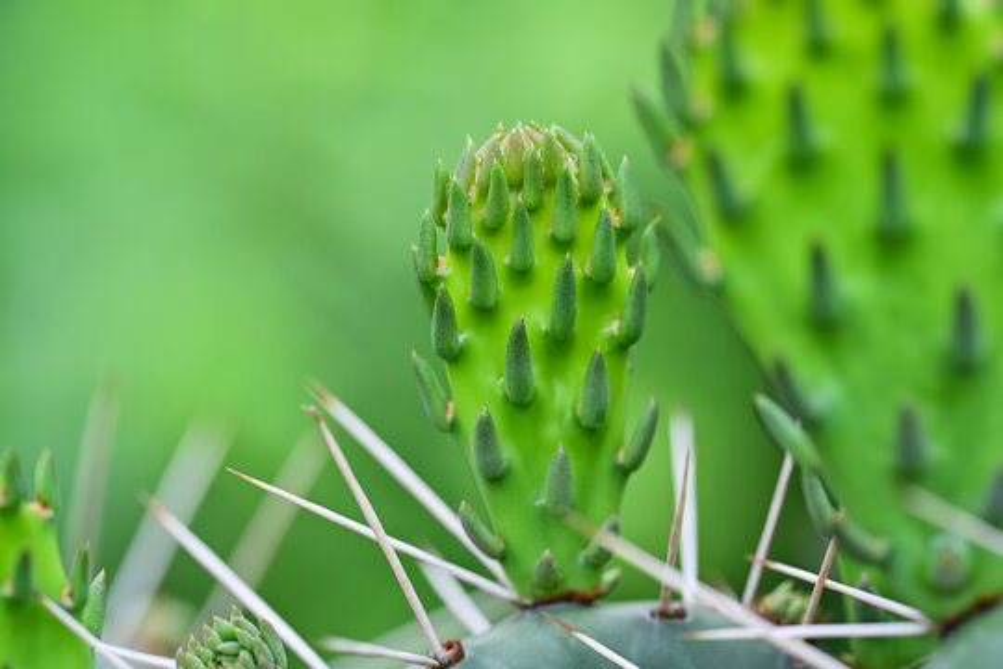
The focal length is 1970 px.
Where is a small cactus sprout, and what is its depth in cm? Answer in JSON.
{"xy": [537, 346], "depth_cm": 20.1}
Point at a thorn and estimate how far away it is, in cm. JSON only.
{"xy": [398, 543], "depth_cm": 20.3}
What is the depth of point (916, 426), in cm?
15.9
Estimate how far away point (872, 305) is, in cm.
16.2
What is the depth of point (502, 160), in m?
0.200
